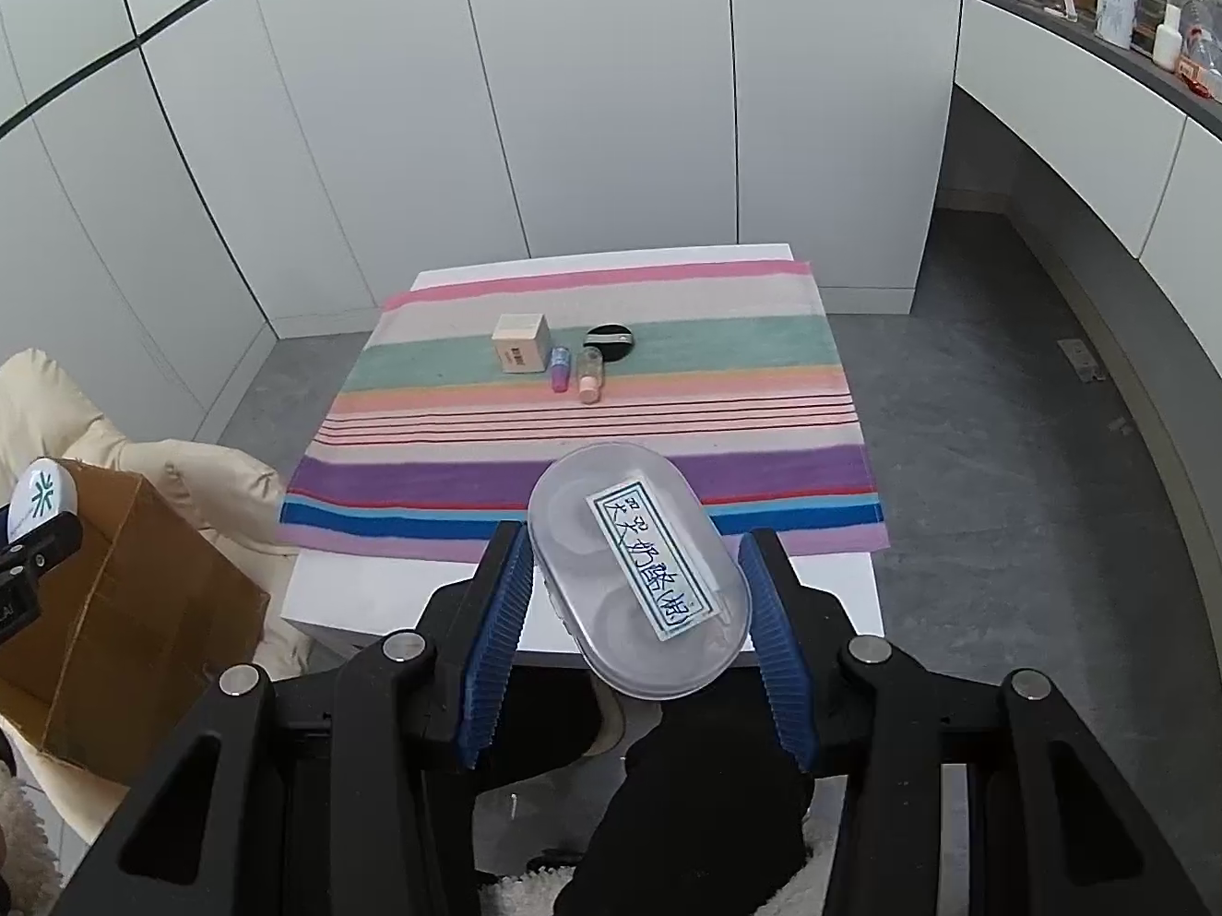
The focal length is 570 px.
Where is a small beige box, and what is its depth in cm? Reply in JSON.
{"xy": [522, 345], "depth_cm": 59.1}
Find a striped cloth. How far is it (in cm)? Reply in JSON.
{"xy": [504, 476], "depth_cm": 53.6}
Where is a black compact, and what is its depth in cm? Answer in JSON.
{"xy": [611, 343], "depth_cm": 62.3}
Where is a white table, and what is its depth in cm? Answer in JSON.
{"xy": [407, 597], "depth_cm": 45.6}
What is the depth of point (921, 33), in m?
0.775
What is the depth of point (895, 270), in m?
1.185
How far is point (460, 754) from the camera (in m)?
0.066
